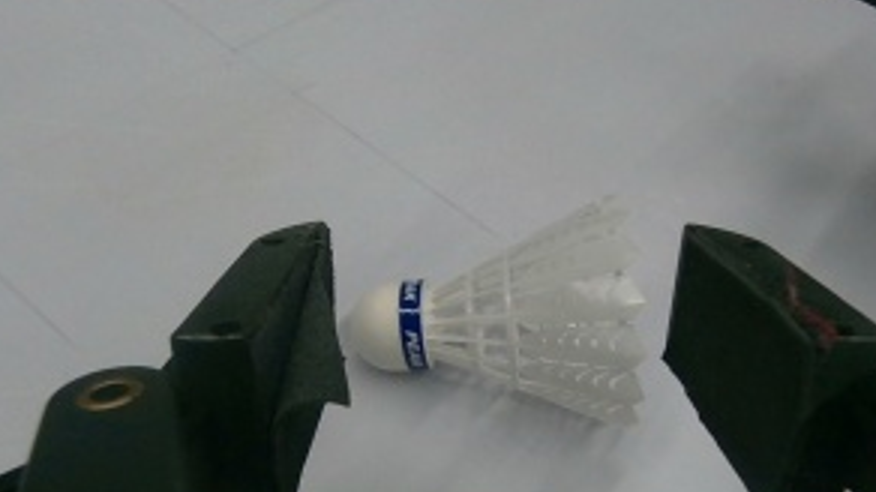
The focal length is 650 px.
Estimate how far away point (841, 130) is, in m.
0.29
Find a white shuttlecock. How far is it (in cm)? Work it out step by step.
Location: (526, 322)
Edges: (355, 312), (640, 312)
Size in pixels = 640 - 355 = 285 px
Actual size ≈ 7.7 cm
Distance from the camera = focal length × actual size / size in pixels = 650 × 7.7 / 285 = 17.6 cm
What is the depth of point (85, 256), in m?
0.20
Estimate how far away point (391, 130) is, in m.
0.25
